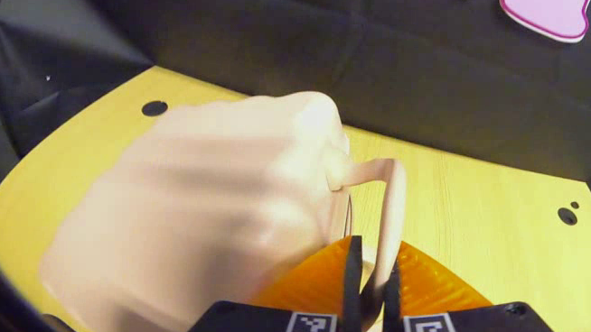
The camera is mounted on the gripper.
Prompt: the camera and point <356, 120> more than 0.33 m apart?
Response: Yes

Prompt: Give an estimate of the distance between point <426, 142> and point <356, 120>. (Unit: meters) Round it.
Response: About 0.13 m

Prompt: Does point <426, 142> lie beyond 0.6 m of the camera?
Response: No

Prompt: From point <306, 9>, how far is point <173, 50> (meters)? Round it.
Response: About 0.31 m

